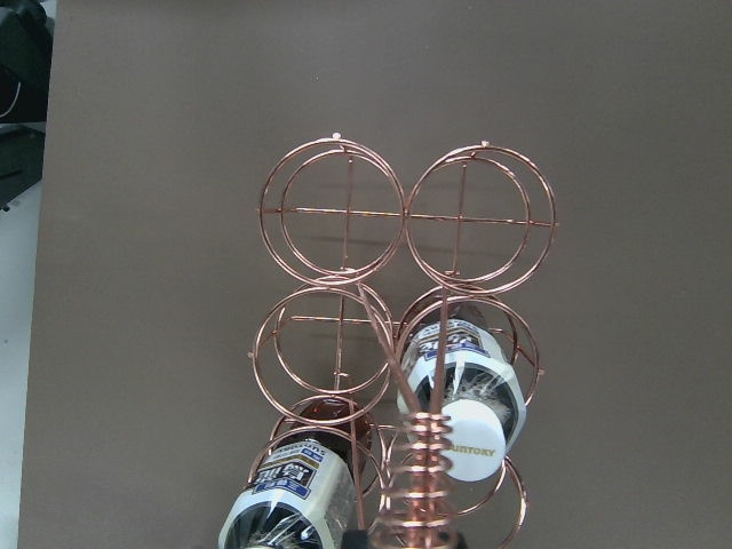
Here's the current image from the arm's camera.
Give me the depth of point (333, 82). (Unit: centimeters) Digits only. 47.1
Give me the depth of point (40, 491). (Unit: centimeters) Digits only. 48.7
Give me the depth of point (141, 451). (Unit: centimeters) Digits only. 48.6
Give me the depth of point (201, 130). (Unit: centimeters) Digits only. 47.2
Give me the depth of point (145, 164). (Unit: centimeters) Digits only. 47.3
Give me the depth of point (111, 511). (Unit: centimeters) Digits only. 48.8
